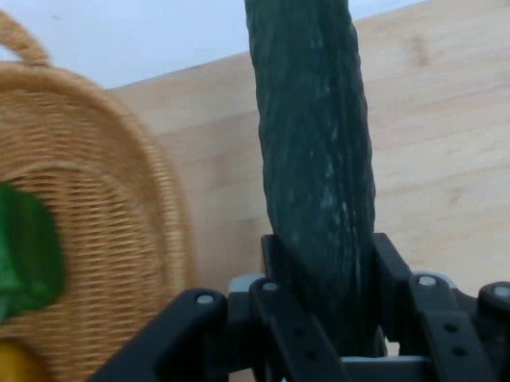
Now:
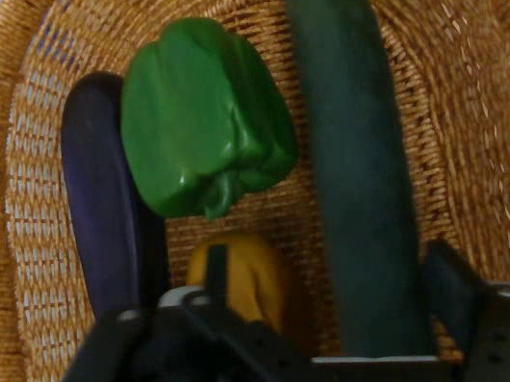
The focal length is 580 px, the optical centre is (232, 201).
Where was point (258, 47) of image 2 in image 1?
[53, 202]
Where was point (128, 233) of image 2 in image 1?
out of view
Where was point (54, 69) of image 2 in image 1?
out of view
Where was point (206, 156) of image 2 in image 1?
out of view
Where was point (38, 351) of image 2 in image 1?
out of view
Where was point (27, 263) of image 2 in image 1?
out of view
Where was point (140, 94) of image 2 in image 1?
out of view
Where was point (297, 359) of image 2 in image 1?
on the gripper
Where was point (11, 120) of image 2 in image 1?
out of view
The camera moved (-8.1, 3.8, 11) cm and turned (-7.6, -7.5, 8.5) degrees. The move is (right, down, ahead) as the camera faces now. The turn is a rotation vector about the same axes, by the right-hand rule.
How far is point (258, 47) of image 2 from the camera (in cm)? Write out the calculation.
Match in image 1: (53, 202)
Lens distortion: small
With the camera's turn undone = (53, 202) rotated by (7.6, 7.5, -8.5) degrees = (129, 146)
Shift in x = 129 - 258 = -129 px
Pixels from centre = 129 - 232 = -103 px
Depth = (focal length * move right - pixels from centre * move ahead) / shift = (580 * (-8.1) - (-103) * 11) / (-129) = (-4698 - (-1133)) / (-129) = -3565 / (-129) = 27.6 cm
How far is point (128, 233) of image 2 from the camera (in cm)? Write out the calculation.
Match in image 1: out of view, so can't triangulate
Estimated depth ~ 27.1 cm
